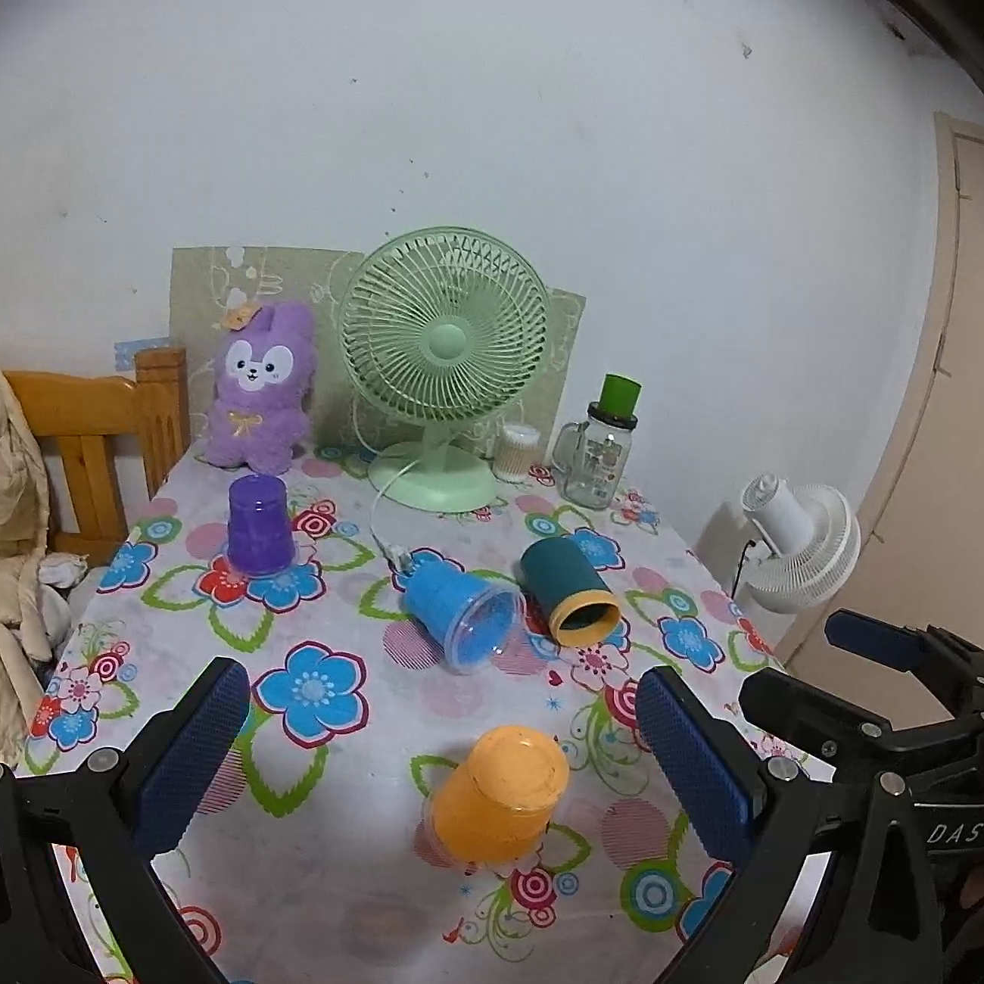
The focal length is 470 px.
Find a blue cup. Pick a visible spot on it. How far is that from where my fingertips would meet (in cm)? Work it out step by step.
Where the fingertips would meet: pixel (437, 649), depth ≈ 13.1 cm
Blue cup: pixel (469, 613), depth ≈ 33.3 cm
Ahead = object depth − fingertip depth = 33.3 − 13.1 = 20.2 cm
Right of the fingertips ≈ 2.3 cm
Down from the fingertips ≈ 2.7 cm
Total distance = √(ahead² + right² + down²) = √(20.2² + 2.3² + 2.7²) = 20.5 cm
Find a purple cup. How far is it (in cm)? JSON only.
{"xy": [259, 524], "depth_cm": 38.5}
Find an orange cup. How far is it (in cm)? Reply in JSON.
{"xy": [490, 814], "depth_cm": 19.8}
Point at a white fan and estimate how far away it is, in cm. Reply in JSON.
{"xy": [810, 524], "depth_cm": 69.1}
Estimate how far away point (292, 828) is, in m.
0.229
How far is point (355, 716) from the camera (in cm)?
31.1
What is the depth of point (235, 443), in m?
0.547
